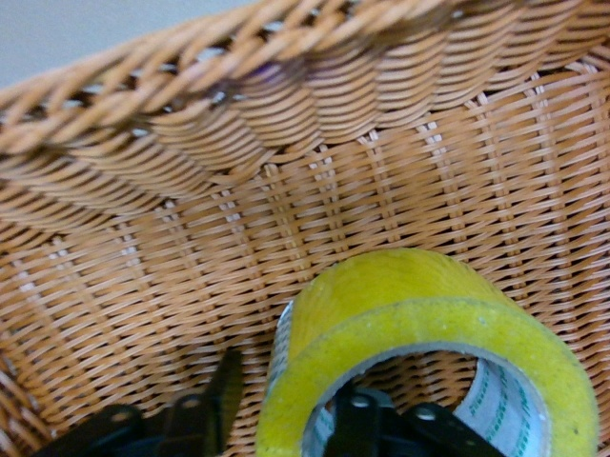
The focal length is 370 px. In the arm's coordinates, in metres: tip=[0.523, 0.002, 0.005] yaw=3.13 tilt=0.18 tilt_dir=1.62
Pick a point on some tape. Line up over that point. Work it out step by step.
Tape: pixel (418, 305)
Spot straight below the gripper: (285, 368)
Gap right in the image ≈ 0.042 m
Gap up in the image ≈ 0.054 m
Image right, in the arm's axes = (cos(yaw), sin(yaw)) = (cos(3.13), sin(3.13)) = (-1.000, 0.012)
Image up, in the arm's axes = (-sin(yaw), cos(yaw)) = (-0.012, -1.000)
Move = gap right × image right + gap up × image up = 0.042 × (-1.000, 0.012) + 0.054 × (-0.012, -1.000) = (-0.043, -0.053) m
New position = tip + move = (0.523, 0.002) + (-0.043, -0.053) = (0.480, -0.051) m
Length of the move = √((-0.043)² + (-0.053)²) = 0.068 m
Lined up to begin with (within 0.02 m)? 0.068 ≥ 0.02, so no
